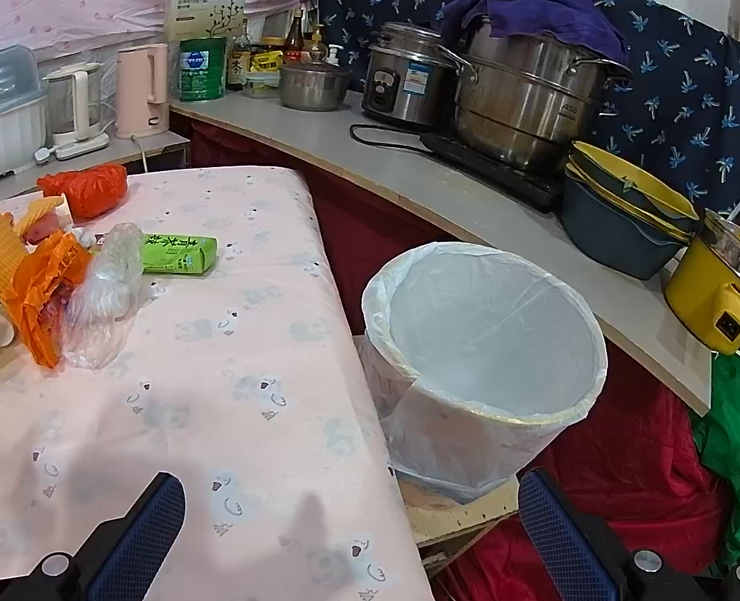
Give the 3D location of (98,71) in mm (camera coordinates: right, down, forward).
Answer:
(-635, -590, 729)

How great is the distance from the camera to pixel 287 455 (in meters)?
0.255

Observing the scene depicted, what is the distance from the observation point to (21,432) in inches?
8.52

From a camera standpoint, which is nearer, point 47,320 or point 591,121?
point 47,320

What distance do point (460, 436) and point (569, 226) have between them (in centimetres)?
43.0

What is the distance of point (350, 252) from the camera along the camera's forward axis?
82.1cm

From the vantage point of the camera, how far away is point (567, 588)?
2.67 inches

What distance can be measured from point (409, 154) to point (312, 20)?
96.9cm

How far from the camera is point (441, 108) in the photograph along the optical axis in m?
0.893

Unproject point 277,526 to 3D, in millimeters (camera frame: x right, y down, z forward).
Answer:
(-55, 132, 213)

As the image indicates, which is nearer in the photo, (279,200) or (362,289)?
(279,200)

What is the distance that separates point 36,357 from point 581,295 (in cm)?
56.8

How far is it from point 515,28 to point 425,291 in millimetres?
439

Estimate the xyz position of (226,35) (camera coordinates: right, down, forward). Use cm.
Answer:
(-37.2, -73.9, 90.7)

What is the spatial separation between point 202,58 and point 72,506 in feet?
3.515

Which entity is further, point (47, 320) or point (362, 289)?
point (362, 289)

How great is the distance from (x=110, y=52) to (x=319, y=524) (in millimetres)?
1263

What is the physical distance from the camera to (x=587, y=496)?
58.4cm

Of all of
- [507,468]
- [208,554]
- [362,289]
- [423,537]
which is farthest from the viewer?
[362,289]

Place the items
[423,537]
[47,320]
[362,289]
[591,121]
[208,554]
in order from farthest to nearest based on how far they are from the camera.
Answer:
1. [362,289]
2. [591,121]
3. [423,537]
4. [47,320]
5. [208,554]

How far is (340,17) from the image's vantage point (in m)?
1.196

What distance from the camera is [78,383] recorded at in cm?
26.6

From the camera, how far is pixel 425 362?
1.862ft
